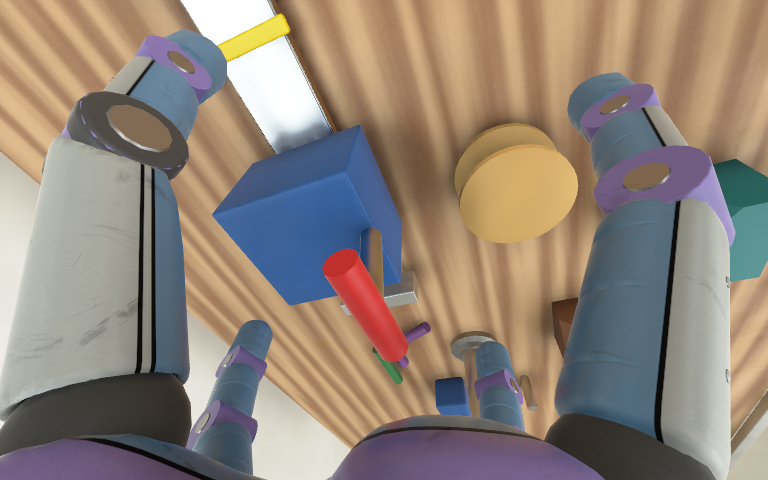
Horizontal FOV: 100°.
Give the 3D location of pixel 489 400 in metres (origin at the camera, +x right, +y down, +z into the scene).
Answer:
(0.056, 0.085, 0.171)

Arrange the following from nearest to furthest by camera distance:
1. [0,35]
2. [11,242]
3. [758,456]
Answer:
[0,35]
[11,242]
[758,456]

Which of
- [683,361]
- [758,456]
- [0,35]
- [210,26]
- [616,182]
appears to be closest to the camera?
[683,361]

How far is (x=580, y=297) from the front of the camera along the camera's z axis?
7.0 centimetres

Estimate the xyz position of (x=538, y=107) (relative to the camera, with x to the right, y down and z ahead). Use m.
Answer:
(0.126, -0.108, 0.265)

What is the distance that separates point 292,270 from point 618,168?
235mm

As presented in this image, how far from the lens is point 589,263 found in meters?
0.072

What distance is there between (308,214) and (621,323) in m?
0.202

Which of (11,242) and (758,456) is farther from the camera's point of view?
(758,456)

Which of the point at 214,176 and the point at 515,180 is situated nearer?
the point at 515,180

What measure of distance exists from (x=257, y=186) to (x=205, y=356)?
2.520 feet

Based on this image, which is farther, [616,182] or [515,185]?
[515,185]

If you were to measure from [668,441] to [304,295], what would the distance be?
0.882ft

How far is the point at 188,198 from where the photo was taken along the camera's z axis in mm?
345

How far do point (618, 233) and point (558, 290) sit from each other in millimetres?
379

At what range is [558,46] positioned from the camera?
237mm

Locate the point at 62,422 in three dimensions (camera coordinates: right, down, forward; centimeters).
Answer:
(-4.1, 2.3, 4.1)

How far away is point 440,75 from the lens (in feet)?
0.834

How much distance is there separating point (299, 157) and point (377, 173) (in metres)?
0.067

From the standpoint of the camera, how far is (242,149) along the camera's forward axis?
30.5 centimetres

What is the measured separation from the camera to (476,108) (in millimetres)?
269

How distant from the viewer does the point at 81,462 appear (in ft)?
0.119

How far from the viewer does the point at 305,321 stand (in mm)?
475
